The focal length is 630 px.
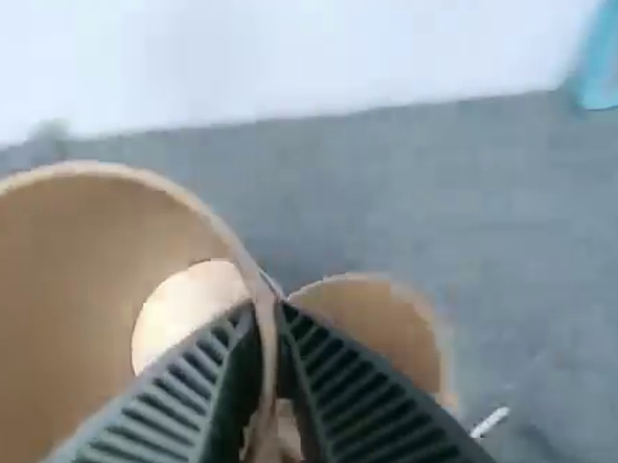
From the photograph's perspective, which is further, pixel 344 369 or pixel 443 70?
pixel 443 70

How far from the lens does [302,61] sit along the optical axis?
50.8 cm

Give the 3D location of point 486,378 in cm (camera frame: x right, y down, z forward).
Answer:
(12.4, 10.3, 44.1)

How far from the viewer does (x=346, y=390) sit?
10.2 centimetres

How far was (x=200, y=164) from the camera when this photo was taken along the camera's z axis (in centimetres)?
51.3

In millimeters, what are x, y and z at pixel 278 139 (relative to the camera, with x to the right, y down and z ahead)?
(-26, -79, 546)

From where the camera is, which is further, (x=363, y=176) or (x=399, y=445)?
(x=363, y=176)

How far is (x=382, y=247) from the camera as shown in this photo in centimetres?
49.4

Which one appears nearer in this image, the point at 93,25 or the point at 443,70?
the point at 93,25

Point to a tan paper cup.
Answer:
[27, 319]

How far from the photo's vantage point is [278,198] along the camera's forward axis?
0.51 m

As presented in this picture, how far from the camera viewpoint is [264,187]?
0.51m

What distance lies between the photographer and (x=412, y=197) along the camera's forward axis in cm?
53.3

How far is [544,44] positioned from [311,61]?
0.23 metres

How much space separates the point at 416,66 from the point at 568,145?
0.594 ft

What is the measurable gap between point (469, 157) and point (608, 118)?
0.19 m

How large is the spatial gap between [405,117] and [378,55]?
0.08m

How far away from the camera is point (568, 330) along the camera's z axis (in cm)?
47.9
